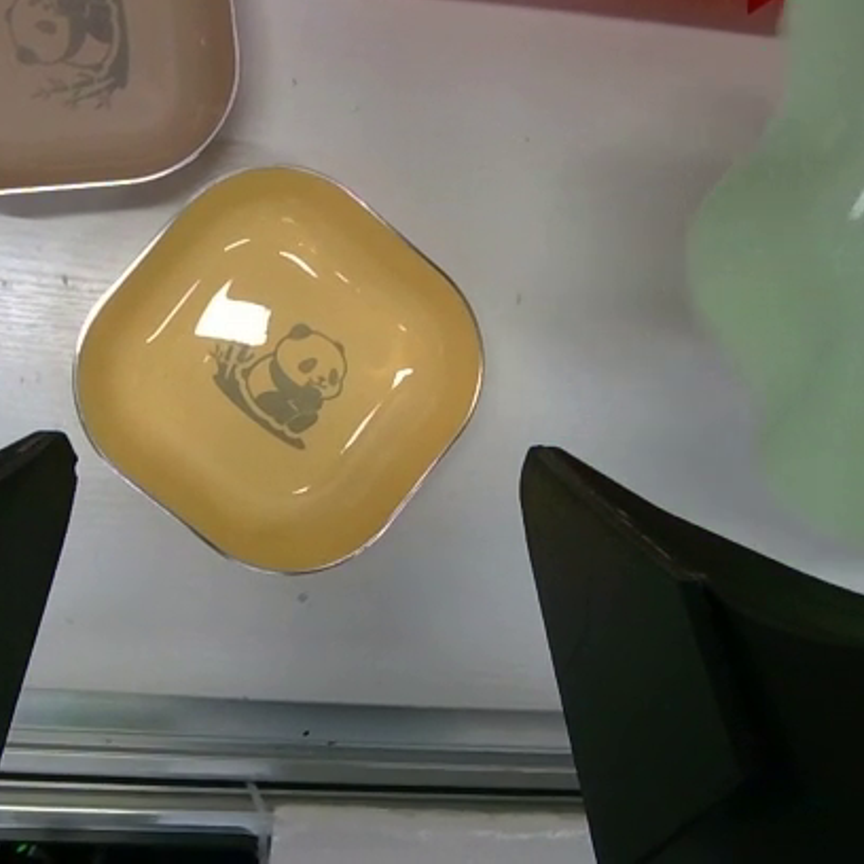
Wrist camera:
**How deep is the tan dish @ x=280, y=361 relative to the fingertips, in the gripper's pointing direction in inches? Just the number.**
5.8

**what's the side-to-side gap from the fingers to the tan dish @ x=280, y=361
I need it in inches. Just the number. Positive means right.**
-0.6

